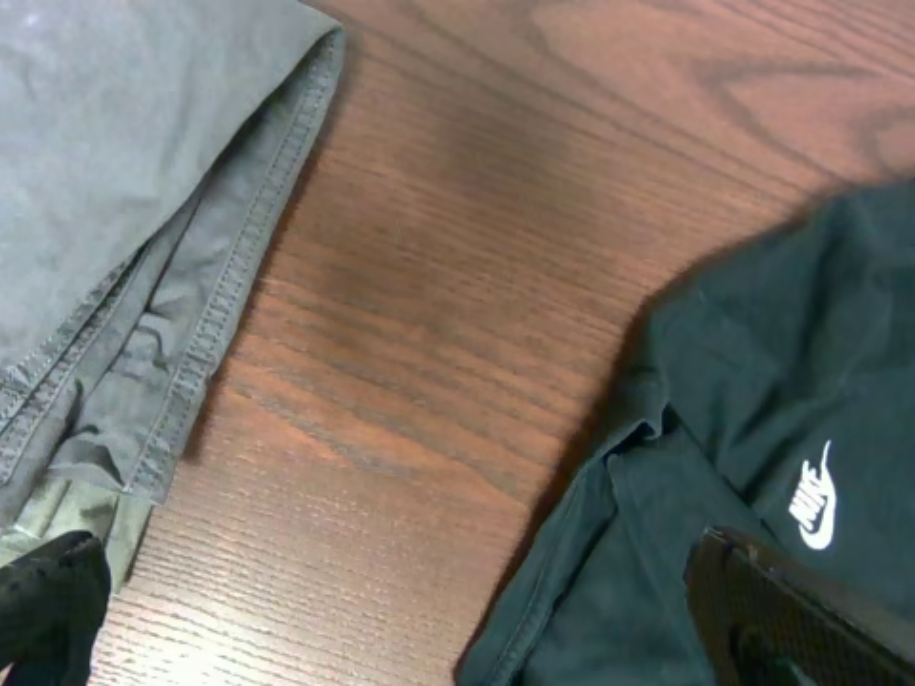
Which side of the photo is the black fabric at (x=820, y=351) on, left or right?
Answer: Right
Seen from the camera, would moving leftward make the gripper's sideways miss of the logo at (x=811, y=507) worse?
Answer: Yes
